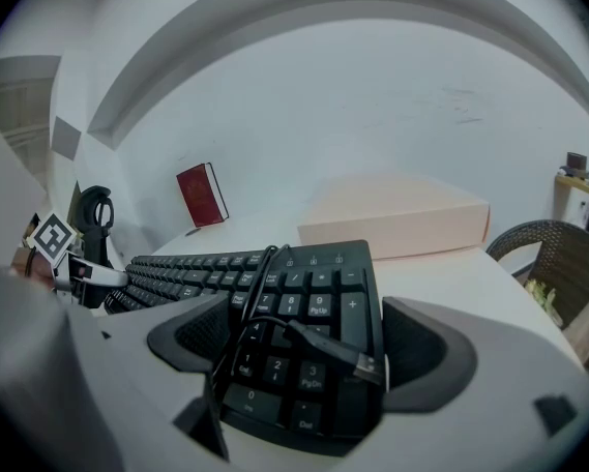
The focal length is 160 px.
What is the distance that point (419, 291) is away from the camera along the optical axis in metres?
0.121

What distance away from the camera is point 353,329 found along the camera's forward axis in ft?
0.263

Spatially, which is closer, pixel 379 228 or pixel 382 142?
pixel 379 228

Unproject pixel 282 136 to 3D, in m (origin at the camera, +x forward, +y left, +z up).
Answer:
(0.419, 0.040, 0.302)

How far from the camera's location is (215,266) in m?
0.130

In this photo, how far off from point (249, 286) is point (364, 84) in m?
0.552

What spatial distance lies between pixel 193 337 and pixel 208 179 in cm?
54.4

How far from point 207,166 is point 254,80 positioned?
32.2 cm

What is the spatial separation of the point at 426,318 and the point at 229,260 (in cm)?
14.1

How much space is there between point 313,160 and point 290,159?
71mm

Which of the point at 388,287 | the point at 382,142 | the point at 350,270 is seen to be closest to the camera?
the point at 350,270

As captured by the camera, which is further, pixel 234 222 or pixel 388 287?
pixel 234 222

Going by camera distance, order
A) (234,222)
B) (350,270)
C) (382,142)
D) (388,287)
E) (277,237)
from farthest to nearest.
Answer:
1. (234,222)
2. (382,142)
3. (277,237)
4. (388,287)
5. (350,270)

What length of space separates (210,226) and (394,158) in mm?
672

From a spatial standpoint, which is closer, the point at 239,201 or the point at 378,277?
the point at 378,277

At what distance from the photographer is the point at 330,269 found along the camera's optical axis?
0.109 metres

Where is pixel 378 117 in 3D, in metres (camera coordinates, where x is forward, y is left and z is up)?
(0.342, -0.241, 0.338)

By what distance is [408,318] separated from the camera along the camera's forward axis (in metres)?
0.064

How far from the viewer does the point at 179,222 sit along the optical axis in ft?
2.168

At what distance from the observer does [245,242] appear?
0.336m

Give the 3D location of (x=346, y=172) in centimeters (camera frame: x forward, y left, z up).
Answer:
(43.9, -15.8, 19.4)

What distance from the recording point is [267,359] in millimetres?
81

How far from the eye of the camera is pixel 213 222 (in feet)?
1.834
